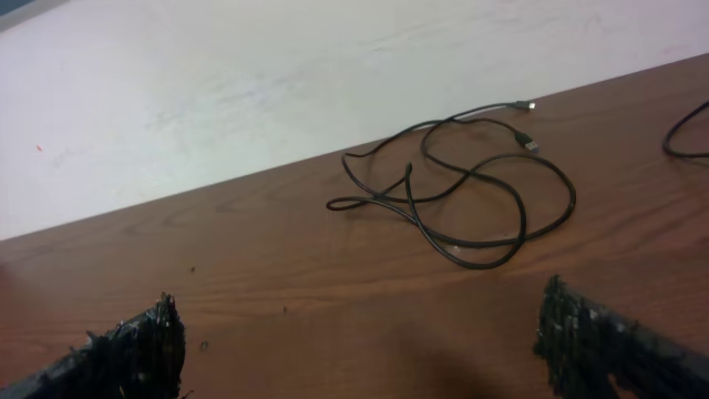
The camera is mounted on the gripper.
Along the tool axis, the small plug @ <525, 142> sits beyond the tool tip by 358 millimeters.
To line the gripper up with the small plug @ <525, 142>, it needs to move 211 millimeters to the right.
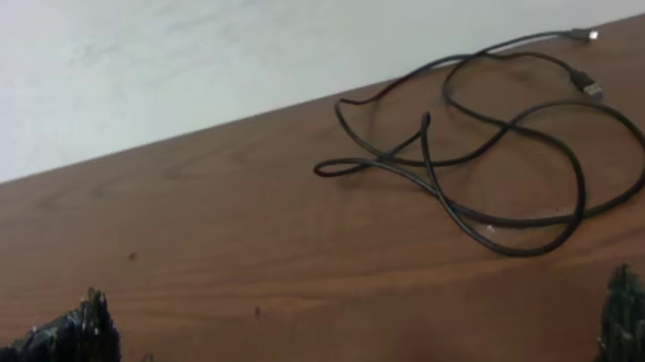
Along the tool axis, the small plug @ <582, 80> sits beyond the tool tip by 366 millimeters.
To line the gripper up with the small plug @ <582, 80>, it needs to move 215 millimeters to the right.
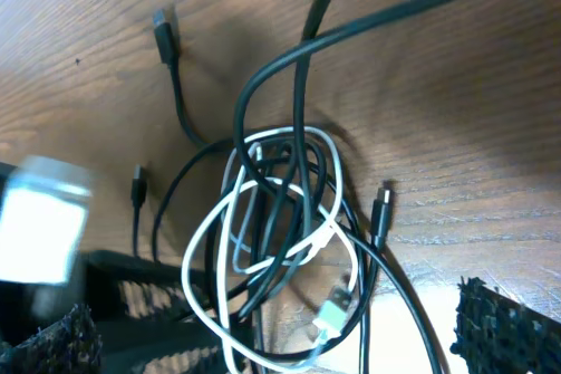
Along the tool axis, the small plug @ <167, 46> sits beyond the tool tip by 231 millimeters.
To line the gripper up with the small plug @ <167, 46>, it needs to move 76 millimeters to the left.
